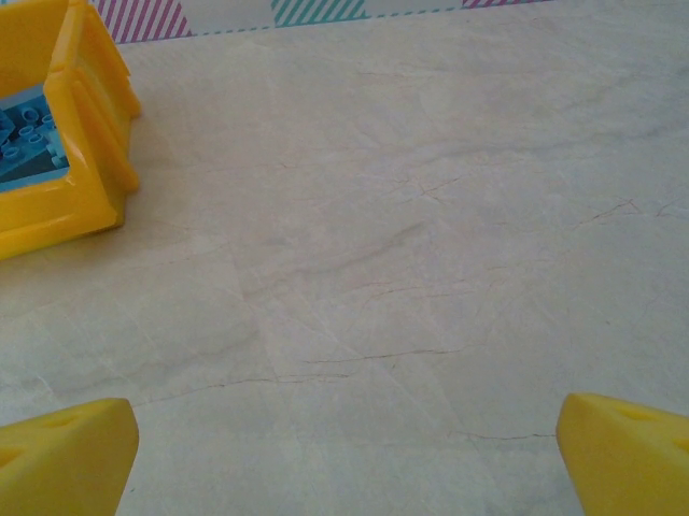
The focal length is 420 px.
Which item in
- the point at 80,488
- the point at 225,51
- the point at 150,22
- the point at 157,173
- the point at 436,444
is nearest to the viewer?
the point at 80,488

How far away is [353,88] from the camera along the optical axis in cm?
30.1

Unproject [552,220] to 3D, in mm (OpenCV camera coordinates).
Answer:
(103, -19, 203)

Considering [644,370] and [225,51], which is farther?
[225,51]

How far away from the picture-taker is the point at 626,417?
76 mm

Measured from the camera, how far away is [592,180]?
21.6 centimetres

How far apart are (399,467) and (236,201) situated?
0.16 m

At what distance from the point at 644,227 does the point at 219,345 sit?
0.659ft

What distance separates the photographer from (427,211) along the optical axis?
0.22 metres

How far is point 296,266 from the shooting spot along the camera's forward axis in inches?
8.15

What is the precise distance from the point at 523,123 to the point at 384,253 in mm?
128

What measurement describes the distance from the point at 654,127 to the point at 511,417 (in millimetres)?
193

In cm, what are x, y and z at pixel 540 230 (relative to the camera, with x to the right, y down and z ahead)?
(9.6, -1.4, 20.1)

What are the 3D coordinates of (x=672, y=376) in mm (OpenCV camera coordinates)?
(120, 43, 152)

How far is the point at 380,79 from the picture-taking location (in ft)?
1.00

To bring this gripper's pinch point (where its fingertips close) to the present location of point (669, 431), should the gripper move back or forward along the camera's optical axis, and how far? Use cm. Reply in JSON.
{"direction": "back", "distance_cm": 2.2}

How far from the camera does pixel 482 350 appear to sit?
167mm

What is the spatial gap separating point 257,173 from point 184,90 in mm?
134

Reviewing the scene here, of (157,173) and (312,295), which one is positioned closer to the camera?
(312,295)

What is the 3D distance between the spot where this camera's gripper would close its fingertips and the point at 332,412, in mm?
72

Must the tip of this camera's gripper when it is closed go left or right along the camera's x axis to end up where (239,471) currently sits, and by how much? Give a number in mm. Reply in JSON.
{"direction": "left", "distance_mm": 38}

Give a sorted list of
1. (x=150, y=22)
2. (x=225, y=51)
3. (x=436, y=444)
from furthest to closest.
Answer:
(x=150, y=22), (x=225, y=51), (x=436, y=444)

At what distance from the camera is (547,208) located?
0.685 feet

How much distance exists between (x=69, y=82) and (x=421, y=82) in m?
0.21

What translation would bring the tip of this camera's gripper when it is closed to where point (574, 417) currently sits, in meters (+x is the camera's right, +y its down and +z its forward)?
(0.048, -0.002, -0.005)

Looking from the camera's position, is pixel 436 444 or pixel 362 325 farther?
pixel 362 325

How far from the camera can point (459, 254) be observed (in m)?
0.20
